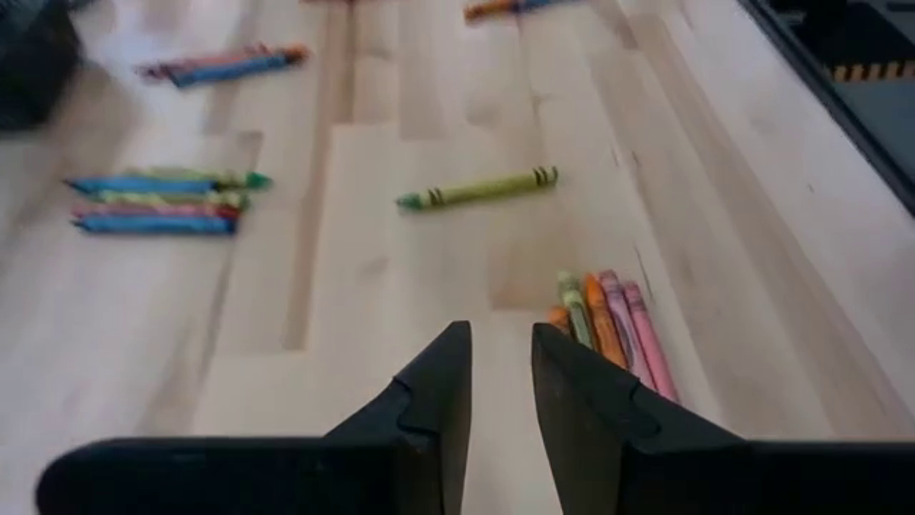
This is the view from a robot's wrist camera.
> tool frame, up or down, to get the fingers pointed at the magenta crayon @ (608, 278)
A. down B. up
A
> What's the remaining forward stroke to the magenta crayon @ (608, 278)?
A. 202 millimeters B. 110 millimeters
B
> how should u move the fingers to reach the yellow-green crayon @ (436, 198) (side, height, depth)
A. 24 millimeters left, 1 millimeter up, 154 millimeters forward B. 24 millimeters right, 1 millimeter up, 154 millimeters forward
A
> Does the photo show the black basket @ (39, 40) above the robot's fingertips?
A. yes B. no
A
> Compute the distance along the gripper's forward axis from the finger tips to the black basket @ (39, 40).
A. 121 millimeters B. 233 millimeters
B
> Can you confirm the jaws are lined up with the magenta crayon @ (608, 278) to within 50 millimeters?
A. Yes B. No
B
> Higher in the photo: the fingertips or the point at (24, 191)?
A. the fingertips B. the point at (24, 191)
B
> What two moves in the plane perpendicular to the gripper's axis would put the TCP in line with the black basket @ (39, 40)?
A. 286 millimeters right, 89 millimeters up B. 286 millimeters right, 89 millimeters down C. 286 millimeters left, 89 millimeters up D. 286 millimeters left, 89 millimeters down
C
